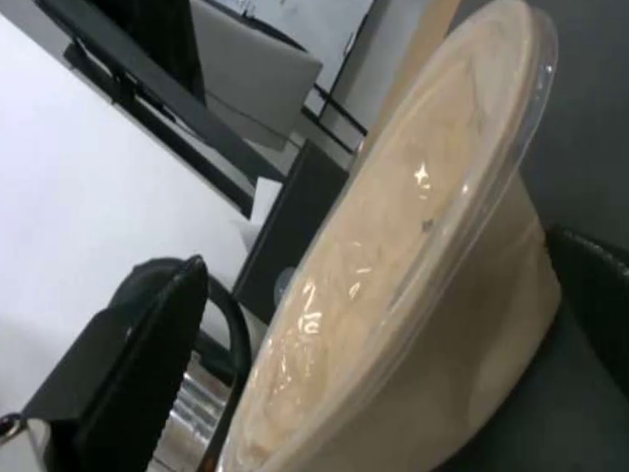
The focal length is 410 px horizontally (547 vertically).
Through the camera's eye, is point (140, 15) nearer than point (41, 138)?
No

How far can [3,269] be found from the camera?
65.7 cm

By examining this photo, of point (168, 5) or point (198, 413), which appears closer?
point (198, 413)

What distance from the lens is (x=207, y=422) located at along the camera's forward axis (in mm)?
570

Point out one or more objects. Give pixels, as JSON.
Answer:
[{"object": "beige bowl", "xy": [408, 272]}]

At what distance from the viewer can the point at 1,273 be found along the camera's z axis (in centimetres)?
65.7

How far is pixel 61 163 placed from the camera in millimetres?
668

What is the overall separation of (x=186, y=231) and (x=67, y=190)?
0.187 metres

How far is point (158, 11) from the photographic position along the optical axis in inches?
33.19

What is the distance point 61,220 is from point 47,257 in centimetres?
4.8

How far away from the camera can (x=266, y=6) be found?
2.874 m

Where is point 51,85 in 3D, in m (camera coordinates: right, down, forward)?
(-0.415, -0.179, 0.663)

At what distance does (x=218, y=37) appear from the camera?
69.72 inches

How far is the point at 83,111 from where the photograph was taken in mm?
672

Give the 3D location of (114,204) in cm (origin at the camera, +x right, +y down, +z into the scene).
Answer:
(-32.5, -3.9, 68.8)

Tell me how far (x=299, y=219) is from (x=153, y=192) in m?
0.261

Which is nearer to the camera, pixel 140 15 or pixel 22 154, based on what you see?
pixel 22 154

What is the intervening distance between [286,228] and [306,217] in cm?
3.3
